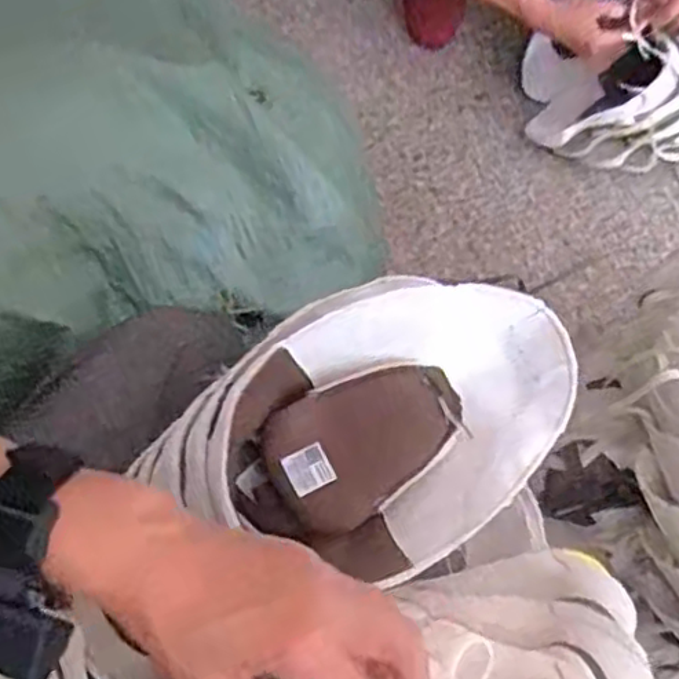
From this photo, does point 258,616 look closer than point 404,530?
Yes

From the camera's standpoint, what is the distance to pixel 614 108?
1.050 metres

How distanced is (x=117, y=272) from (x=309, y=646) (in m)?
0.421

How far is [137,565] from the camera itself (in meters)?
0.305

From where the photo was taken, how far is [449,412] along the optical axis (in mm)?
462

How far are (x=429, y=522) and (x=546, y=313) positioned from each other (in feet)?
0.457

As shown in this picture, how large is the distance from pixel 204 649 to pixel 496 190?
2.964ft

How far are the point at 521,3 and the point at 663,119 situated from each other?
0.239 m

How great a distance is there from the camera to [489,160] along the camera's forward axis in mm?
1119

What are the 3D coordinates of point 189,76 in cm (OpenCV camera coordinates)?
(-12.5, -21.3, 66.1)

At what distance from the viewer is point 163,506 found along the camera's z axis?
0.323 m

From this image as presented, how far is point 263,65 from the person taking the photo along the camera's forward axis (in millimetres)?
799

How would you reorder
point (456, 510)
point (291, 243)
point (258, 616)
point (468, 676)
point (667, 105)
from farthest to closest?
point (667, 105) > point (291, 243) > point (456, 510) > point (468, 676) > point (258, 616)

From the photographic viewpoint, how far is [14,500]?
29.8 cm

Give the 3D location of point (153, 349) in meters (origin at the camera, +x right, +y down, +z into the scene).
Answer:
(-0.129, 0.008, 0.532)

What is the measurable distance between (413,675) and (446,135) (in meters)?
0.918

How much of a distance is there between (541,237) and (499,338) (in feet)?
2.141

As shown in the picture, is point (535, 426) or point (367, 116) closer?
point (535, 426)

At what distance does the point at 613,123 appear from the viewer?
1063 millimetres

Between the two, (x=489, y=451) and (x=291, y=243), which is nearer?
(x=489, y=451)

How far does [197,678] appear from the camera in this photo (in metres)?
0.303

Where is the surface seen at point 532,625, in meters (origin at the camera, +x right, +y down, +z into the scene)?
(0.109, 0.163, 0.427)

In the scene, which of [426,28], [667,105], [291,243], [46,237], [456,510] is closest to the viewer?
[456,510]
